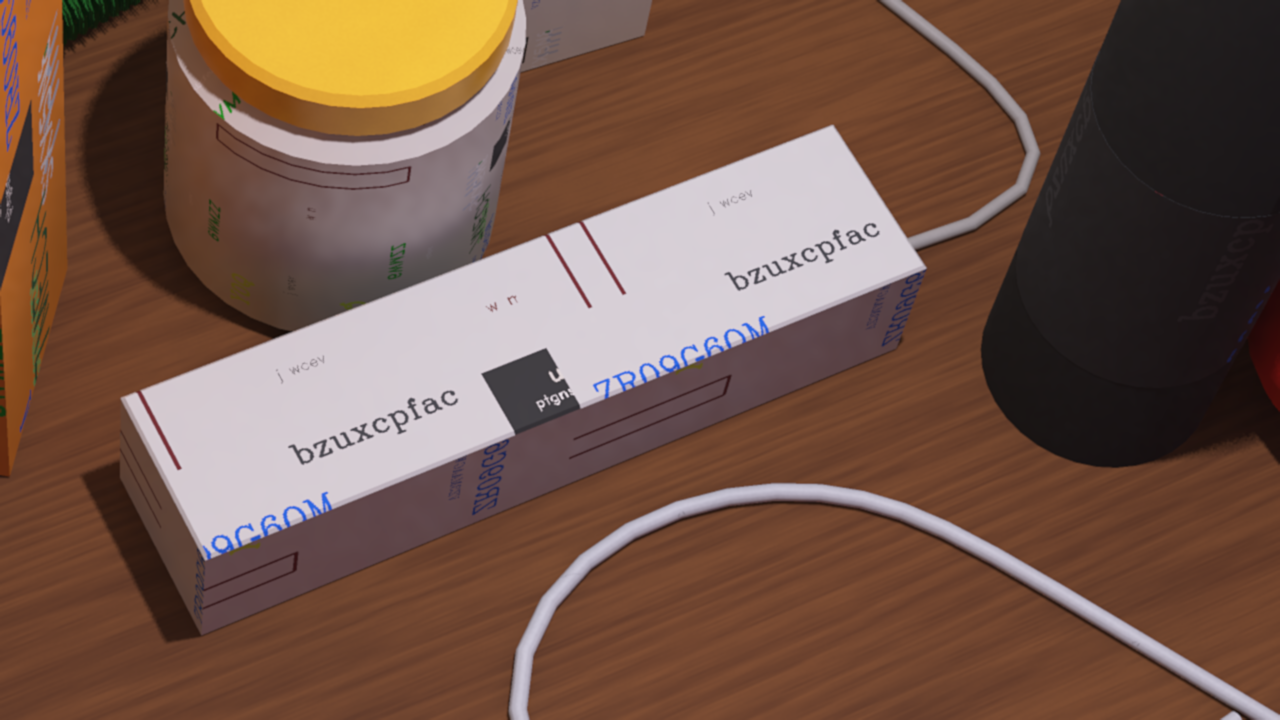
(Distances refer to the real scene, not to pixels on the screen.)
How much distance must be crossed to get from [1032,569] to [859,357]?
70 millimetres

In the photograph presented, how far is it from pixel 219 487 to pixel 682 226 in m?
0.13

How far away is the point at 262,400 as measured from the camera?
0.79 meters

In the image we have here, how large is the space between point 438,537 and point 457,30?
0.13m

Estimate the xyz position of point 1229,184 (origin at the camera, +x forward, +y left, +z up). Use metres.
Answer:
(0.747, -0.128, 0.038)

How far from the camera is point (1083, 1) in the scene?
930mm

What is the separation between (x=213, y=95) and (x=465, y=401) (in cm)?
9.1

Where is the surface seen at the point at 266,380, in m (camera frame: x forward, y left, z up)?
(0.791, 0.086, -0.005)

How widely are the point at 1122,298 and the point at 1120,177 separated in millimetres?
39

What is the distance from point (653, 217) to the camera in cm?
82.8

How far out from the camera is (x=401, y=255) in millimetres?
813

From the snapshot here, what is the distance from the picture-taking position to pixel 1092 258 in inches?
31.12

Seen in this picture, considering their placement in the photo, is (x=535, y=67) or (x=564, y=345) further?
(x=535, y=67)

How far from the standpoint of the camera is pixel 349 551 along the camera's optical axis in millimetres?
801

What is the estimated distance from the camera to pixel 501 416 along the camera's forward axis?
31.28 inches

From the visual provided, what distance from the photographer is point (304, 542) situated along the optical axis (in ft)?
2.57

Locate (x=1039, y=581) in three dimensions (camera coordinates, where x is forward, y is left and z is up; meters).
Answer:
(0.832, -0.097, -0.054)

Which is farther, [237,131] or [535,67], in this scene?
[535,67]

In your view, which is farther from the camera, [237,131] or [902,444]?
[902,444]

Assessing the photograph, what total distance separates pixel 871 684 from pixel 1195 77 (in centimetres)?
17.4

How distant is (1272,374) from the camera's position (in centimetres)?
83.6
